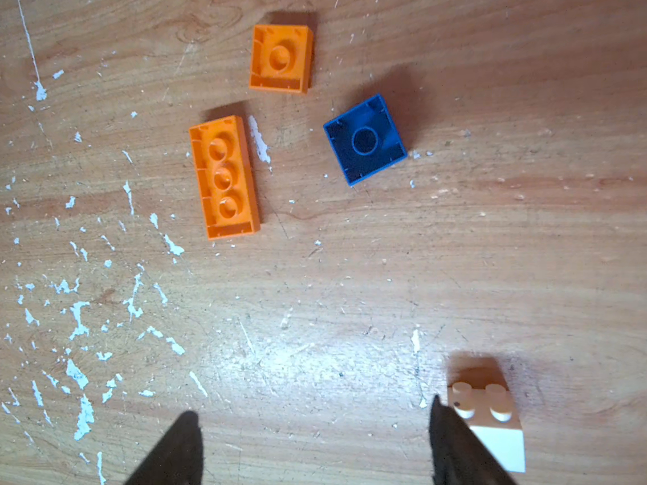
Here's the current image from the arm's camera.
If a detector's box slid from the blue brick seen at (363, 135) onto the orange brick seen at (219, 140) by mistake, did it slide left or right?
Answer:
left
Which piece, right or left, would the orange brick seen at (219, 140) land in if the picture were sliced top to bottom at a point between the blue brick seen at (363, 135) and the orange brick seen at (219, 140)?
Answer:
left
